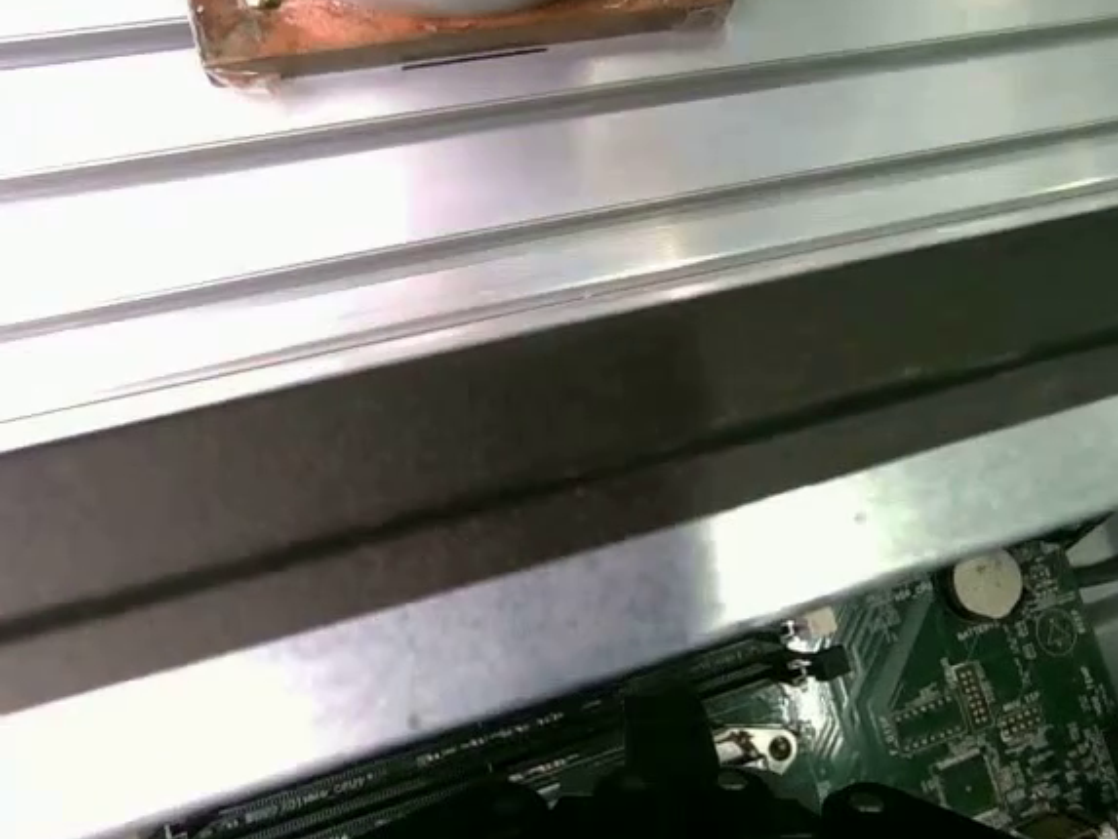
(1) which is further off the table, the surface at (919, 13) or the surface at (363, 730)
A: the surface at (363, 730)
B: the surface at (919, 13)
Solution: A: the surface at (363, 730)
